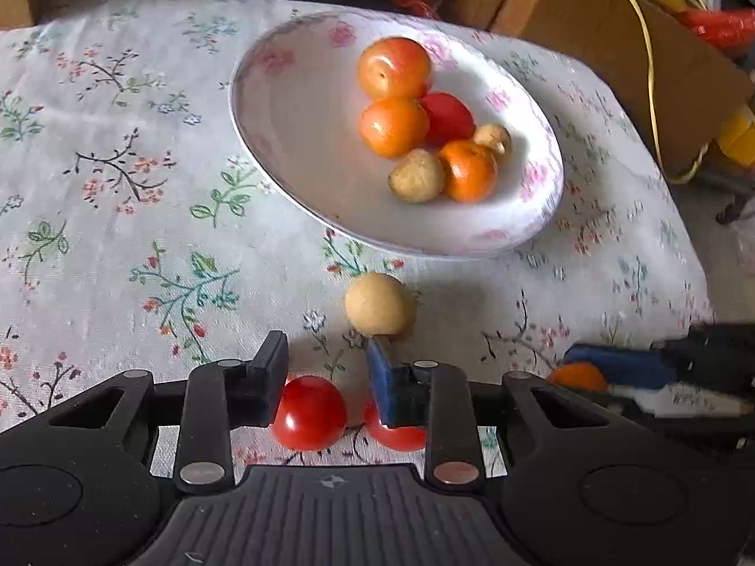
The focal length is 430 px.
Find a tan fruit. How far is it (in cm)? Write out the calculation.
Pixel: (418, 178)
Opposite edges: (399, 197), (438, 159)
Span in pixels = √((438 - 399)² + (197 - 159)²) = 54 px
True span ≈ 2.5 cm
Depth = focal length · true span / span in pixels = 430 · 2.5 / 54 = 19.9 cm
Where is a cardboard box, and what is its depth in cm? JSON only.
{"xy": [568, 9], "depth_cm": 30.3}
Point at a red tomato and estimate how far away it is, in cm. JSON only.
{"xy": [312, 410], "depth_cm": 13.7}
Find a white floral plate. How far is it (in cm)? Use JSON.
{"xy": [299, 102], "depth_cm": 22.2}
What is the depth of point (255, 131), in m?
0.188
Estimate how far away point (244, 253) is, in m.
0.185
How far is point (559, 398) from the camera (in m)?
0.078
